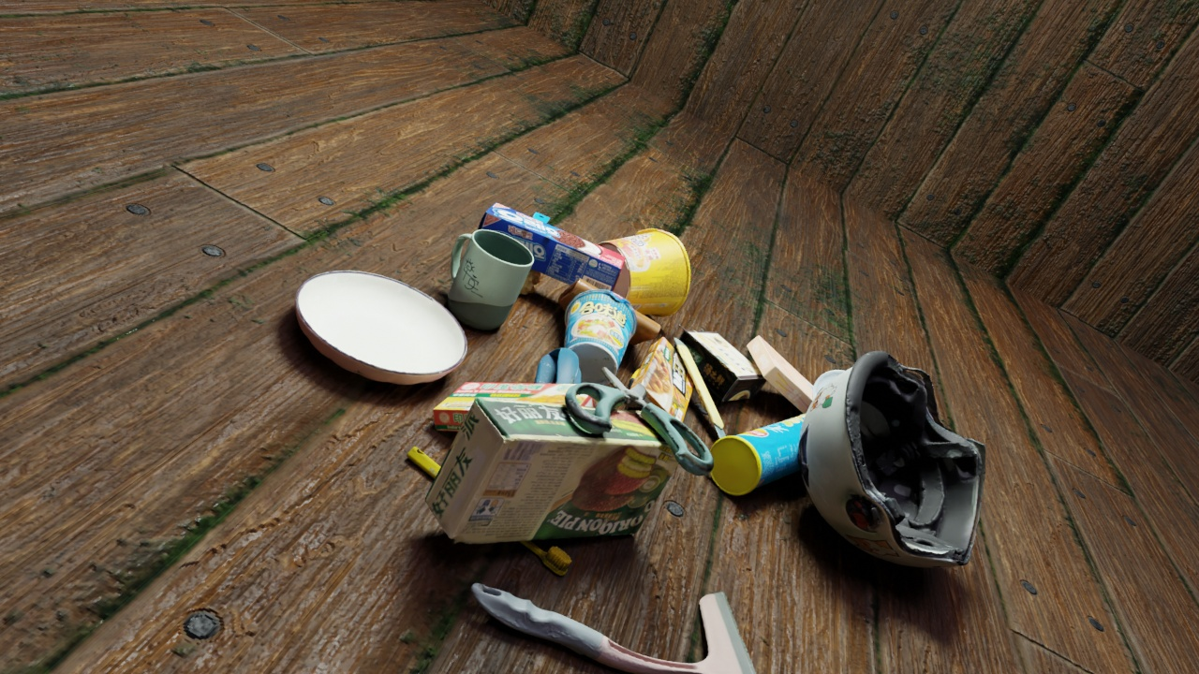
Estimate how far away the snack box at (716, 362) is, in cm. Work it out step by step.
Opposite edges: (706, 332), (745, 399)
Real size across the view ≈ 11.3 cm
Apparent size = √((745 - 706)² + (399 - 332)²) = 78 px
Focal length ≈ 860 px
Depth = focal length · real size / apparent size = 860 · 11.3 / 78 = 124.6 cm
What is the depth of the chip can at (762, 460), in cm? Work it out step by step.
Opposite edges: (710, 473), (798, 447)
Real size across the view ≈ 11.7 cm
Apparent size = √((798 - 710)² + (473 - 447)²) = 92 px
Depth = focal length · real size / apparent size = 860 · 11.7 / 92 = 109.4 cm
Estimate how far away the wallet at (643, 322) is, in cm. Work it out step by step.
Opposite edges: (566, 289), (658, 336)
Real size across the view ≈ 14.5 cm
Apparent size = √((658 - 566)² + (336 - 289)²) = 103 px
Depth = focal length · real size / apparent size = 860 · 14.5 / 103 = 121.1 cm
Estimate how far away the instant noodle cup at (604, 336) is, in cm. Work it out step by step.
Opposite edges: (601, 289), (601, 384)
Real size across the view ≈ 12.3 cm
Apparent size = 384 - 289 = 95 px
Depth = focal length · real size / apparent size = 860 · 12.3 / 95 = 111.3 cm
